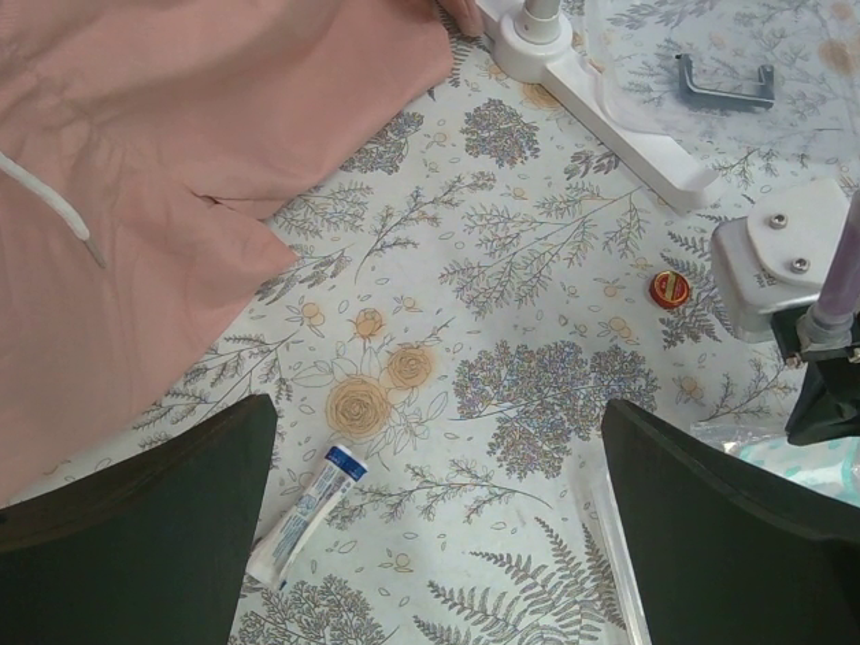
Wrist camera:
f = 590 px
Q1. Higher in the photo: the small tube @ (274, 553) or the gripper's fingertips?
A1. the gripper's fingertips

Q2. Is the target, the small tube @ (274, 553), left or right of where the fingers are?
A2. left

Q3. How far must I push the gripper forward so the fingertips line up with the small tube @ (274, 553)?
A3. 3.2 cm

